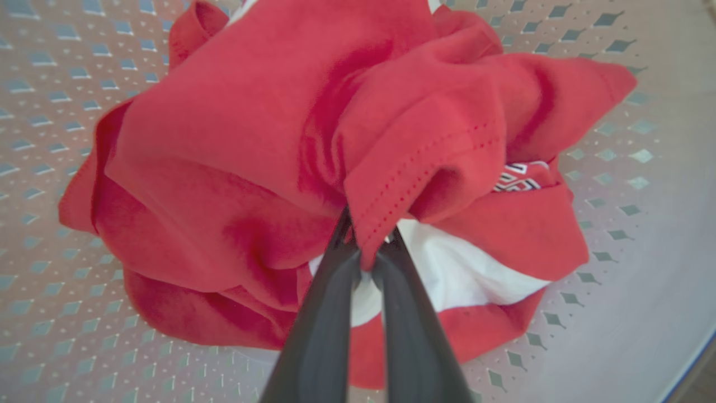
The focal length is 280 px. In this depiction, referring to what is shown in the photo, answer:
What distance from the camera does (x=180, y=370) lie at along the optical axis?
0.498 feet

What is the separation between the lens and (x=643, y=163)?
0.11 meters

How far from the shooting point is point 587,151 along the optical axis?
0.13m

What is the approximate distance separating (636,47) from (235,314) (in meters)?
0.24

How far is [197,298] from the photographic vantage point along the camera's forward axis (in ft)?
0.55

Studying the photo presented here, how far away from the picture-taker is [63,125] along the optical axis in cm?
11.3

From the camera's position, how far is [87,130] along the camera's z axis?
0.13 m

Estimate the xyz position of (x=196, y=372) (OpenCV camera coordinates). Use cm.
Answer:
(-9.5, 10.7, 15.6)

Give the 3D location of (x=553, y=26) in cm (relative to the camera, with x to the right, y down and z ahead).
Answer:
(8.6, -7.3, 11.5)

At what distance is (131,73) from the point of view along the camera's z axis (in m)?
0.13

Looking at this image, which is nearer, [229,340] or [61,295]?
[61,295]

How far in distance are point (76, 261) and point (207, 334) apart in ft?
0.27

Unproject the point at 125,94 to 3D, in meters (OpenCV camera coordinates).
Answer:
(-0.116, -0.049, 0.131)

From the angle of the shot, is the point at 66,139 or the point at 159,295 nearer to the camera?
the point at 66,139

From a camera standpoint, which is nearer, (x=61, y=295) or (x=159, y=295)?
(x=61, y=295)

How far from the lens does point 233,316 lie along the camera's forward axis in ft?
0.57

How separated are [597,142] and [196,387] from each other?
0.807 ft

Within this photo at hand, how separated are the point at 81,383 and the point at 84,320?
3.2 cm

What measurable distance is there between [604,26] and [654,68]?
2.5 centimetres

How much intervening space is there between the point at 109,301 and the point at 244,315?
0.243 feet

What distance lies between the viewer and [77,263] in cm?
13.9
